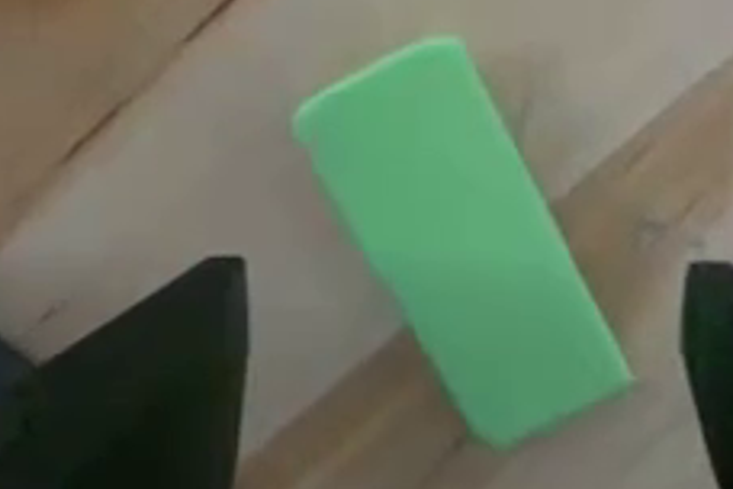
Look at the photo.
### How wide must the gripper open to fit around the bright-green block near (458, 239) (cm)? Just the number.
2.3

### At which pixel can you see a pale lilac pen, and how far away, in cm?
no pale lilac pen visible

